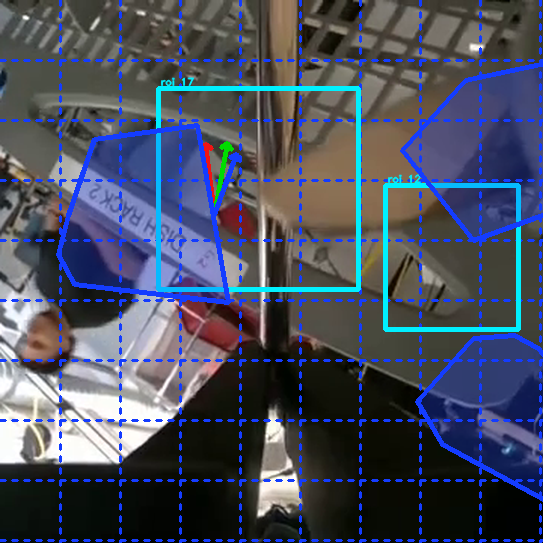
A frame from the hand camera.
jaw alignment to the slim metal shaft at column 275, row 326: 2 mm to the left and 12 mm up
